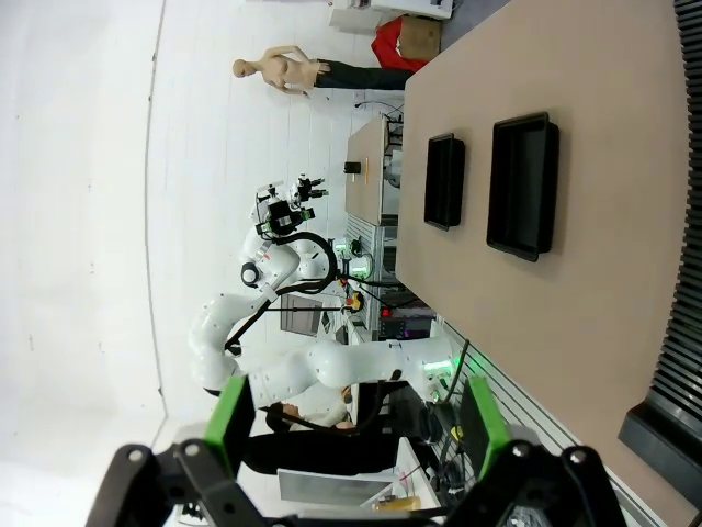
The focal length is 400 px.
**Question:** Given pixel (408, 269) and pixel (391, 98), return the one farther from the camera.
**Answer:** pixel (391, 98)

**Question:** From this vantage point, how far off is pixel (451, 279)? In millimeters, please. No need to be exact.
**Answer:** 789

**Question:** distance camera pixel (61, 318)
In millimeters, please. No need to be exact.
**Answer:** 2913

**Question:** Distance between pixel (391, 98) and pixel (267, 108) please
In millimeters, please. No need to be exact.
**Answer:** 1145

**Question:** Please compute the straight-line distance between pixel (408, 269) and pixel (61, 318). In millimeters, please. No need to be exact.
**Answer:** 3414

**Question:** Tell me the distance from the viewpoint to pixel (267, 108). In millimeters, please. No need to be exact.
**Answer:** 3136

